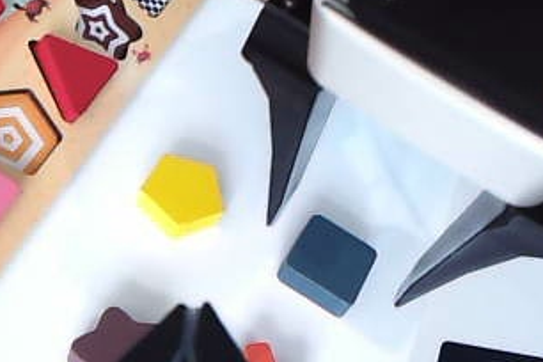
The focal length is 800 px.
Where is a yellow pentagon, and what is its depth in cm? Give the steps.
Position in the image: (180, 194)
Edge pixels: (156, 166), (214, 224)
Size in the image = sqrt((214 - 156)^2 + (224 - 166)^2) = 82 px
Real size: about 3.5 cm
Distance = focal length * real size / size in the image = 800 * 3.5 / 82 = 34.1 cm
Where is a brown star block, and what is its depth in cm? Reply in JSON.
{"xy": [118, 334], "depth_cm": 29.8}
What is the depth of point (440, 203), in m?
0.404
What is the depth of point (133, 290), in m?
0.320
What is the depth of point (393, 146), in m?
0.414
